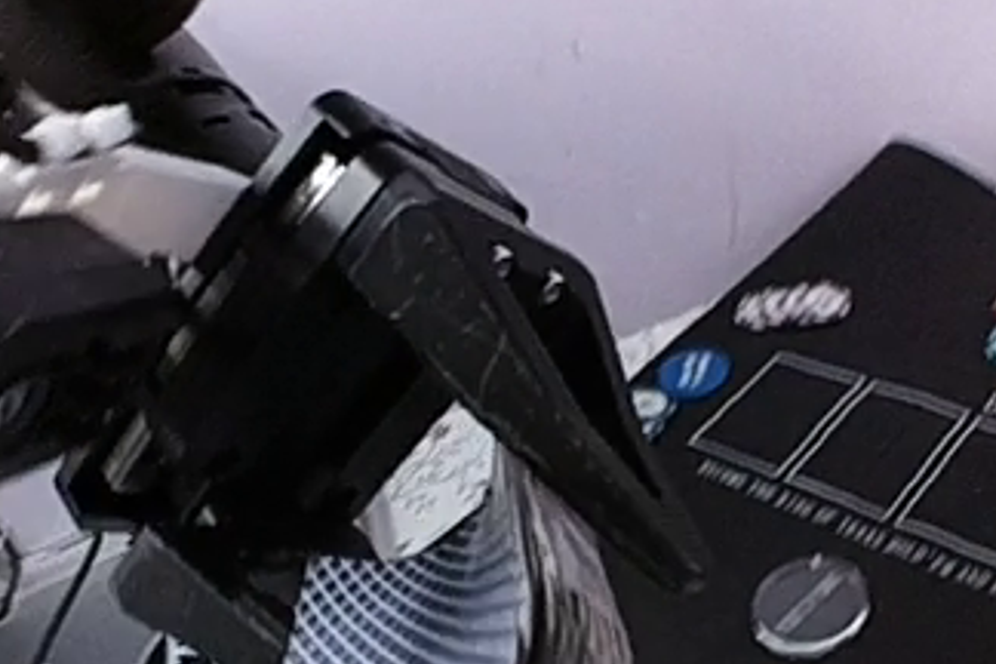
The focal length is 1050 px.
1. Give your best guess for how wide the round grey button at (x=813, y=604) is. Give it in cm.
6.0 cm wide.
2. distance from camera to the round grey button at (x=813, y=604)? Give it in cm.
It's about 53.2 cm away.
